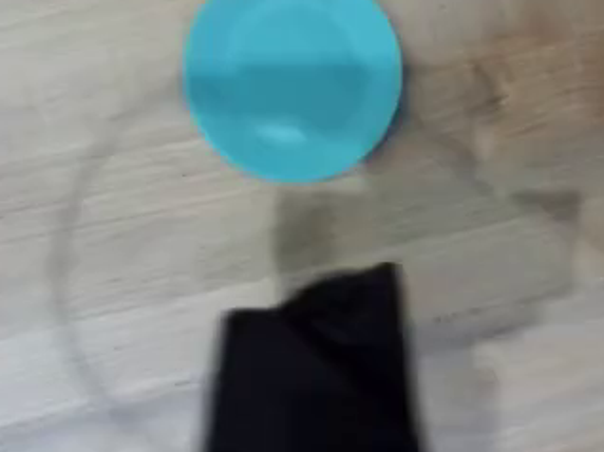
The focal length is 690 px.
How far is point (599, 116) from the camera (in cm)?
39.1
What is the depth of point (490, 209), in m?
0.392
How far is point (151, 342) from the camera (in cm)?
38.7
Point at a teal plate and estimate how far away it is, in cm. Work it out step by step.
Pixel: (293, 54)
Opposite edges: (185, 72), (401, 72)
Span in the image = 401 - 185 = 216 px
Real span ≈ 11.5 cm
Depth = focal length * real span / span in the image = 690 * 11.5 / 216 = 36.7 cm
